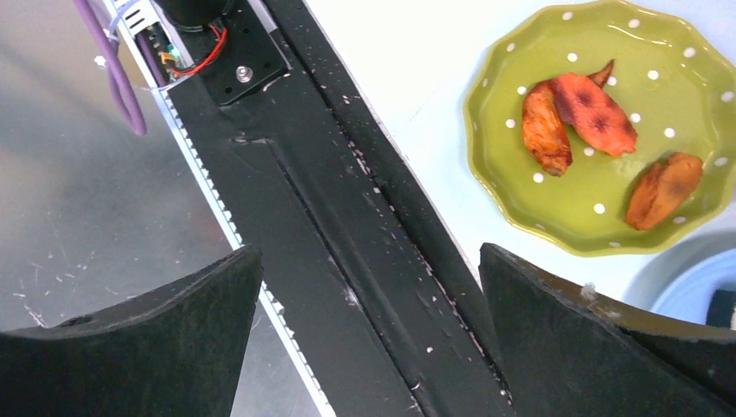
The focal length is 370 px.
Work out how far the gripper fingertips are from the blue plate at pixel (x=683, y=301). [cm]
25.4 cm.
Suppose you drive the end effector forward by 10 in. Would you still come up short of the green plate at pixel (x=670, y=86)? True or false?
false
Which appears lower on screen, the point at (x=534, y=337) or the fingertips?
The point at (x=534, y=337) is lower in the shot.
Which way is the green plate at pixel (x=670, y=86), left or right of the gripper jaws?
Right, that's it.
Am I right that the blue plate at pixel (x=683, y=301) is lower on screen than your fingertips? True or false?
True.
